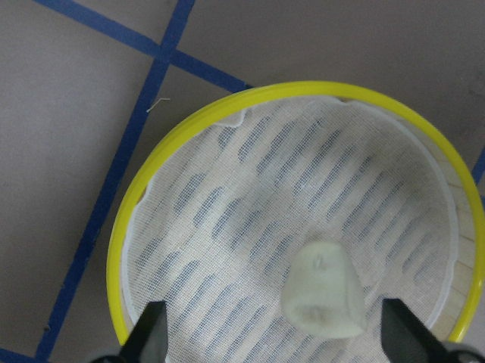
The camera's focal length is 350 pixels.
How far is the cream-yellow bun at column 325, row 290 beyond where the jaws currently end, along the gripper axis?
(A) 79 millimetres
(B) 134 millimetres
A
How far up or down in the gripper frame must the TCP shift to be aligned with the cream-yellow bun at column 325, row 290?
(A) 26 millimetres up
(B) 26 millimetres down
B
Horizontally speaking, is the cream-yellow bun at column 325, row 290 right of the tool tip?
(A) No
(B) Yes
B
